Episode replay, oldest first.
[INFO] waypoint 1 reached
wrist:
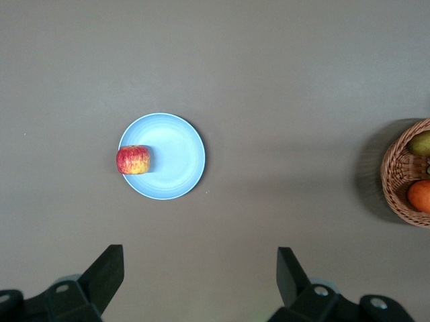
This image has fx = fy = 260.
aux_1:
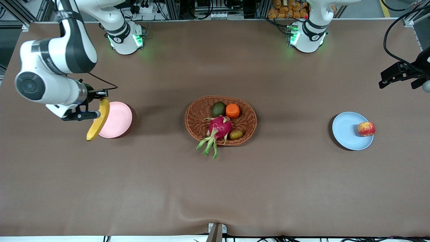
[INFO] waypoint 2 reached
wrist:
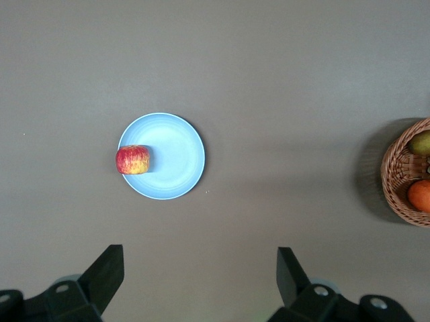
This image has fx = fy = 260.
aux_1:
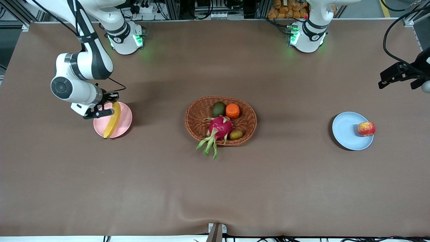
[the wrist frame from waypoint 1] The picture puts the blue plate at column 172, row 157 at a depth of 61 cm.
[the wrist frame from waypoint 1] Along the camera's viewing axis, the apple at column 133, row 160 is 55 cm out.
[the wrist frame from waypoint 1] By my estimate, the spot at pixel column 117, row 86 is 59 cm from the camera.
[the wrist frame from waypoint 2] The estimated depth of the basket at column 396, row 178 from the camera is 58 cm.
